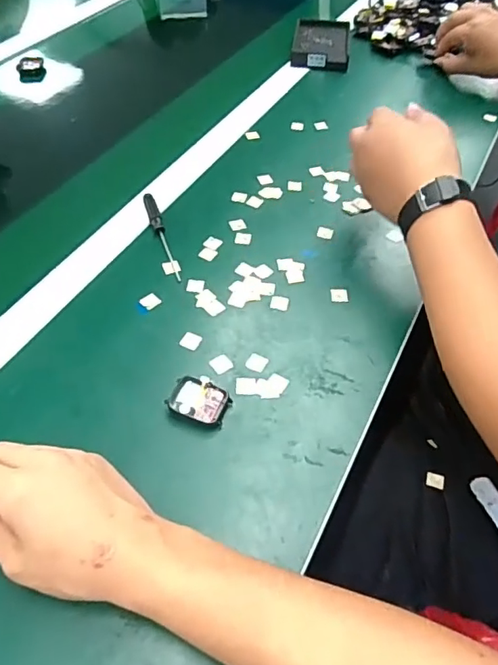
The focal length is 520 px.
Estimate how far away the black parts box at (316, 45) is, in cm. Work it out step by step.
Opposite edges: (291, 47), (348, 47)
True size ≈ 9.3 cm
Size in pixels = 348 - 291 = 57 px
Distance = focal length × true size / size in pixels = 520 × 9.3 / 57 = 84.8 cm
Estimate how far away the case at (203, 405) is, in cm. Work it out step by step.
Opposite edges: (174, 388), (224, 414)
True size ≈ 4.7 cm
Size in pixels = √((224 - 174)² + (414 - 388)²) = 56 px
Distance = focal length × true size / size in pixels = 520 × 4.7 / 56 = 43.6 cm
